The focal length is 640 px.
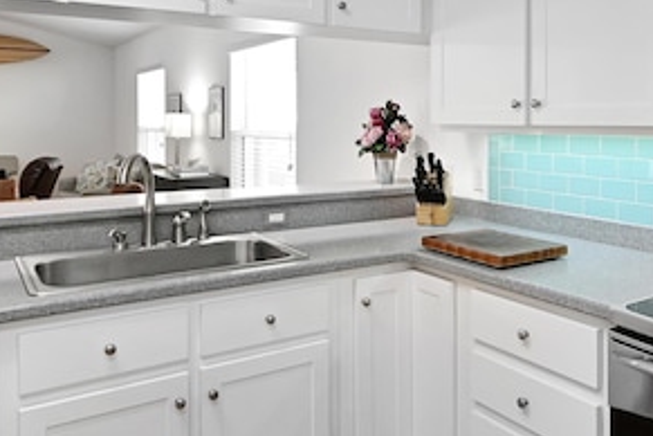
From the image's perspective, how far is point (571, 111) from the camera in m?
1.97

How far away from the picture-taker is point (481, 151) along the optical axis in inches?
109

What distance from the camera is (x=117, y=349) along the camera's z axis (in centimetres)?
185

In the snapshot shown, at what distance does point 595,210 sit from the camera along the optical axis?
7.43 ft

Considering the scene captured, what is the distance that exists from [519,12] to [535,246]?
819mm

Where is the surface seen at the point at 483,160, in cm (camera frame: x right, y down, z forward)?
(71, -26, 278)

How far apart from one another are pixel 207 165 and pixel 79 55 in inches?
143

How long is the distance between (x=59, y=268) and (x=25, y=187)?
490cm

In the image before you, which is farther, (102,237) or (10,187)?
(10,187)

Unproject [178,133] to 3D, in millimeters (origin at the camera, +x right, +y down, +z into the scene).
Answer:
(-1525, -929, 6948)

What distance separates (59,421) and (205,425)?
39 cm

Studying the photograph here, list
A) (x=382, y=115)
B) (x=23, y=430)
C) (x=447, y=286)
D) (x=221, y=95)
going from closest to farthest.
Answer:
1. (x=23, y=430)
2. (x=447, y=286)
3. (x=382, y=115)
4. (x=221, y=95)

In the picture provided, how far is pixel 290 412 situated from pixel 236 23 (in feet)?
4.42

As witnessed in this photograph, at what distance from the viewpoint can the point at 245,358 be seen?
2.03 meters

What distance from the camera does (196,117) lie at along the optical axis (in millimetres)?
6761

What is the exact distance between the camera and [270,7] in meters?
2.31

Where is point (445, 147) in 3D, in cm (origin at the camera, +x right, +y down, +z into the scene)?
(57, -34, 298)

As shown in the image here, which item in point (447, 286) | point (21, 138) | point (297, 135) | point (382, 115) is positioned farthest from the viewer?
point (21, 138)

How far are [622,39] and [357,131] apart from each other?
2.37 m

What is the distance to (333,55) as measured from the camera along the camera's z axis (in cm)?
404

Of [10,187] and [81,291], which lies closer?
[81,291]

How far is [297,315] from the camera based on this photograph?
2091 millimetres
